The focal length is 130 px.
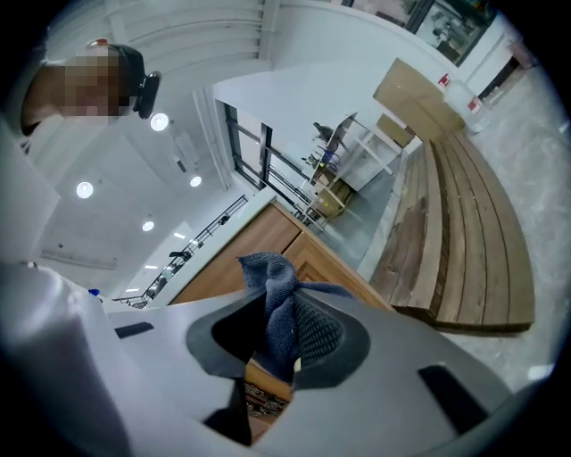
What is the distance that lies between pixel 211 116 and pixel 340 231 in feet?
17.115

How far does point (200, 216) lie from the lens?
5.966 metres

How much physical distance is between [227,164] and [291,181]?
3.438 metres

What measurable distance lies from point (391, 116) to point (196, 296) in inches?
89.74

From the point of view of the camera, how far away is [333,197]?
7.039 ft

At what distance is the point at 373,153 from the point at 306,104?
147.6cm

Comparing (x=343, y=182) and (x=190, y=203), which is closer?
(x=343, y=182)

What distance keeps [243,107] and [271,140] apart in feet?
3.794

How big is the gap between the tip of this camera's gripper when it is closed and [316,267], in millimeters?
124

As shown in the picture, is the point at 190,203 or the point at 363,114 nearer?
the point at 363,114

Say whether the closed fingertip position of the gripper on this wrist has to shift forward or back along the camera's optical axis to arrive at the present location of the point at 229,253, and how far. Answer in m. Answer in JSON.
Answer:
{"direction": "forward", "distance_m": 0.092}

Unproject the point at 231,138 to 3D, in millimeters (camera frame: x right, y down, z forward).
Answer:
(-2017, -3310, 4566)

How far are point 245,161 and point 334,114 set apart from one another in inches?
166.47

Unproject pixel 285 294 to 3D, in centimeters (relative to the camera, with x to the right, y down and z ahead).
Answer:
(0.2, 5.3, 9.3)

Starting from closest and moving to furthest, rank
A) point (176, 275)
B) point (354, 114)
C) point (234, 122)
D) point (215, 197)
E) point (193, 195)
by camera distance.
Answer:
point (176, 275) → point (354, 114) → point (234, 122) → point (193, 195) → point (215, 197)

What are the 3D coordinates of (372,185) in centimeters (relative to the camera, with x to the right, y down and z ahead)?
(118.0, -51.1, 156.4)

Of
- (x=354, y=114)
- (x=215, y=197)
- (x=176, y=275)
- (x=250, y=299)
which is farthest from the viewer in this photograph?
(x=215, y=197)

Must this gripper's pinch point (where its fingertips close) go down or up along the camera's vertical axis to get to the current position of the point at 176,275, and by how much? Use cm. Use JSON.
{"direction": "down", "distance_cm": 2.7}

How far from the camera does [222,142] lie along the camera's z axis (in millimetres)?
4432

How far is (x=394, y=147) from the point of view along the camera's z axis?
1.281 meters

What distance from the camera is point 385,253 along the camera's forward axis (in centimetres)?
65.2

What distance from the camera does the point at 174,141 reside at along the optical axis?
3454mm

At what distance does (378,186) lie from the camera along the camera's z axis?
1.289 m

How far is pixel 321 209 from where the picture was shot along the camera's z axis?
233.8 cm

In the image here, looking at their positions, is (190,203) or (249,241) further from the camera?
(190,203)

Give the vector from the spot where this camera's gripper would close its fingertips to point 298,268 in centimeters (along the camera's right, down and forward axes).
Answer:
(3.1, 1.8, 10.2)

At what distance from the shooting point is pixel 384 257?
0.636m
